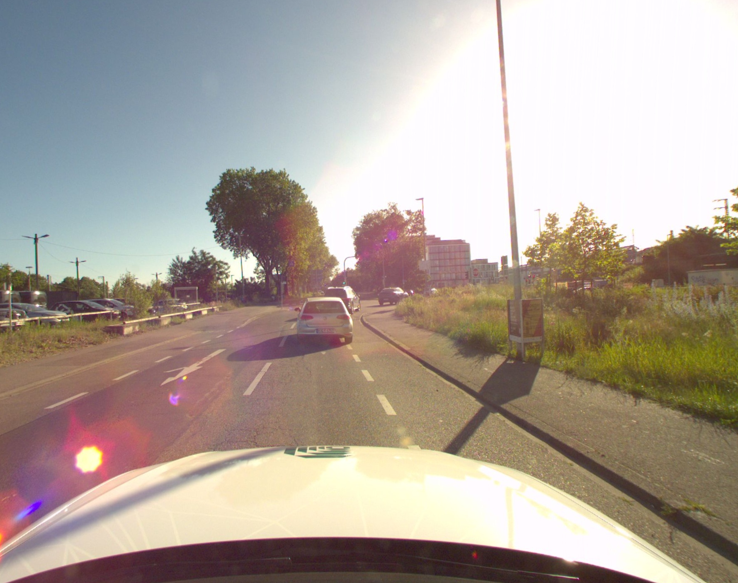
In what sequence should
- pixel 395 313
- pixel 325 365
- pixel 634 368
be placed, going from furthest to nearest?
pixel 395 313 → pixel 325 365 → pixel 634 368

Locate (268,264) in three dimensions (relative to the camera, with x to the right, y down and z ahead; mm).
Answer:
(-18674, -4926, 71649)

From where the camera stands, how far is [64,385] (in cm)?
705

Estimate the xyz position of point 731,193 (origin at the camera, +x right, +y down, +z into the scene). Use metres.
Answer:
(10.98, -2.99, 14.21)

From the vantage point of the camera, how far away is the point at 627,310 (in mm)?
12645

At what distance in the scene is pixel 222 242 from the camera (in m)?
72.3

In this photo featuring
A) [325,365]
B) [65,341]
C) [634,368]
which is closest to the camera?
[634,368]

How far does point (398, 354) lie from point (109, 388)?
6.52 m

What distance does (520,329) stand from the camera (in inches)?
349

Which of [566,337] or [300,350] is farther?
[300,350]

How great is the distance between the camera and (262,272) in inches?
2792

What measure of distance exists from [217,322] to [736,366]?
68.1 ft

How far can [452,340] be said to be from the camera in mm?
12128

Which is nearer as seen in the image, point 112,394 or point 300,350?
point 112,394

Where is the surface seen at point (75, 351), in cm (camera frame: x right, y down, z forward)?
(-947, 189, 1171)

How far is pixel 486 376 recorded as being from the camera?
731 centimetres

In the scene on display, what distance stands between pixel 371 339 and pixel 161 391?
8.02m

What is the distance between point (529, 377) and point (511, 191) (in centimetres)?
415

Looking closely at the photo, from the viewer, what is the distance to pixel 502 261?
58608 millimetres

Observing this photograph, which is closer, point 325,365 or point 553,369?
point 553,369

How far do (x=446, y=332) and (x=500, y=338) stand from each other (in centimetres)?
352

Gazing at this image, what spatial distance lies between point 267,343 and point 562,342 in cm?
812

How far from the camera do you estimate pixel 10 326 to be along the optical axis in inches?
495
